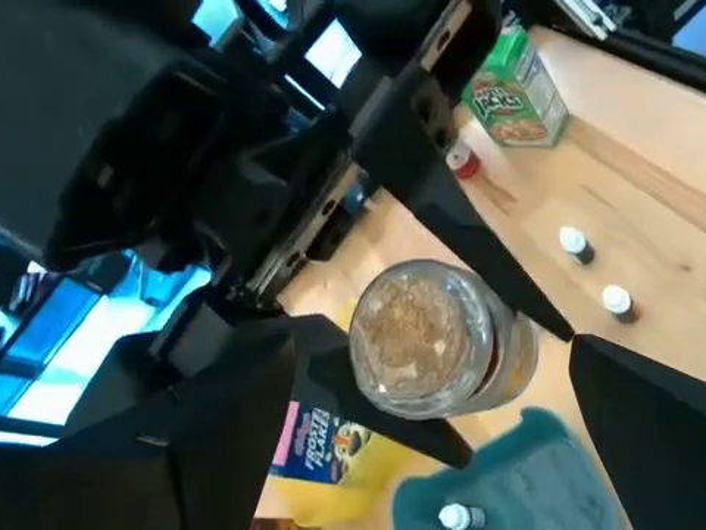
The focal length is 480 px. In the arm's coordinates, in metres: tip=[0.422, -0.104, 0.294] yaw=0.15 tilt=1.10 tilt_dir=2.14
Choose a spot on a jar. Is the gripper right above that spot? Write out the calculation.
Jar: pixel (425, 346)
Spot straight below the gripper: (441, 359)
Offset right in the image ≈ -0.004 m
Offset up in the image ≈ 0.004 m
Image right, in the arm's axes = (cos(yaw), sin(yaw)) = (cos(0.15), sin(0.15)) = (0.989, 0.149)
Image up, in the arm's axes = (-sin(yaw), cos(yaw)) = (-0.149, 0.989)
Move = offset right * image right + offset up * image up = -0.004 * (0.989, 0.149) + 0.004 * (-0.149, 0.989) = (-0.005, 0.003) m
Goal = tip + move = (0.422, -0.104) + (-0.005, 0.003) = (0.417, -0.101) m
Distance to move = sqrt((-0.005)^2 + 0.003^2) = 0.006 m
Lined up (within 0.02 m)? 0.006 < 0.02, so yes
